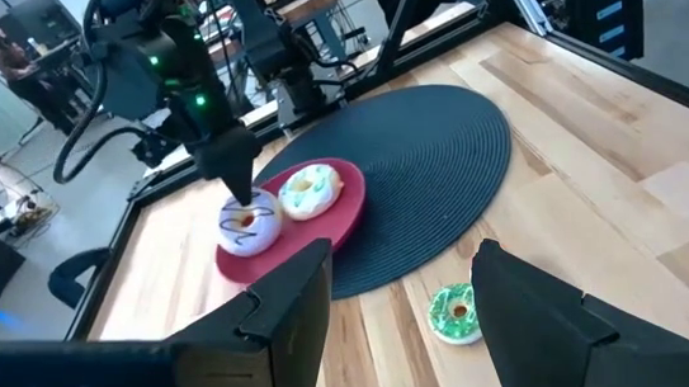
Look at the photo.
### Tell me how far into the scene the point at column 216, row 209 sits, measured from the camera. Tell me briefly.
It's roughly 65 centimeters from the lens.

### Tell me how far into the scene the point at column 118, row 12 sits, measured from the camera. Tell me briefly.
It's roughly 39 centimeters from the lens.

### Tell me how far into the scene the point at column 91, row 199 sits, measured from the camera. Tell me briefly.
It's roughly 395 centimeters from the lens.

### Tell me how far into the scene the point at column 367, row 10 sits, measured from the camera. Tell me briefly.
It's roughly 327 centimeters from the lens.

### Tell me how far into the scene the point at column 670, row 240 sits, measured from the camera. Tell me briefly.
It's roughly 29 centimeters from the lens.

### Tell me how far into the scene the point at column 555, row 117 sits, measured from the camera. Tell me briefly.
It's roughly 44 centimeters from the lens.

### What is the distance between the point at column 367, row 10 and the point at column 670, row 240, measured point to point? Tell me briefly.
Estimated: 334 centimeters.

